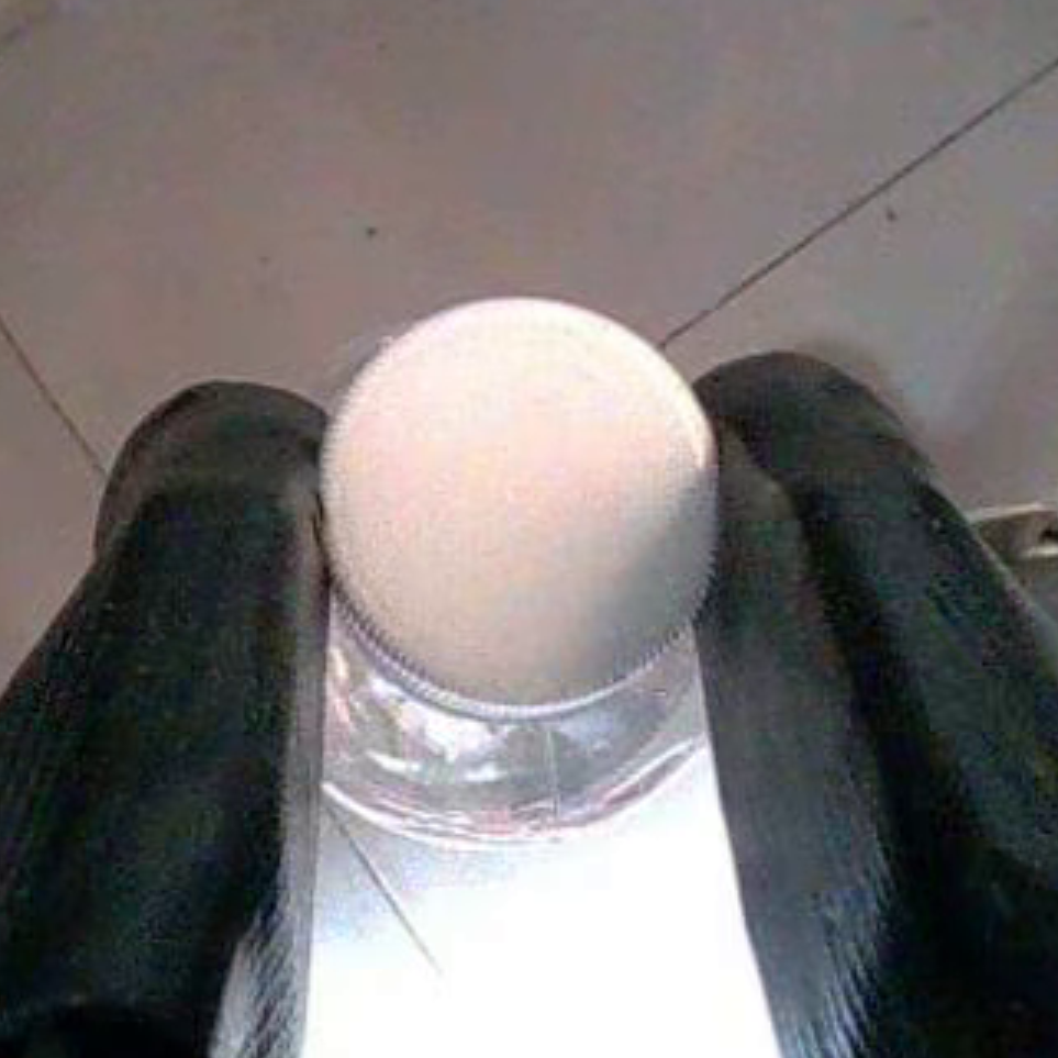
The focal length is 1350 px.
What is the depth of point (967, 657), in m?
0.063
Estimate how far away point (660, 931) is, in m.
0.642
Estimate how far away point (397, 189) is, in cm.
66.2
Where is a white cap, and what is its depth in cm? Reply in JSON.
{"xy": [515, 459], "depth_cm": 8.9}
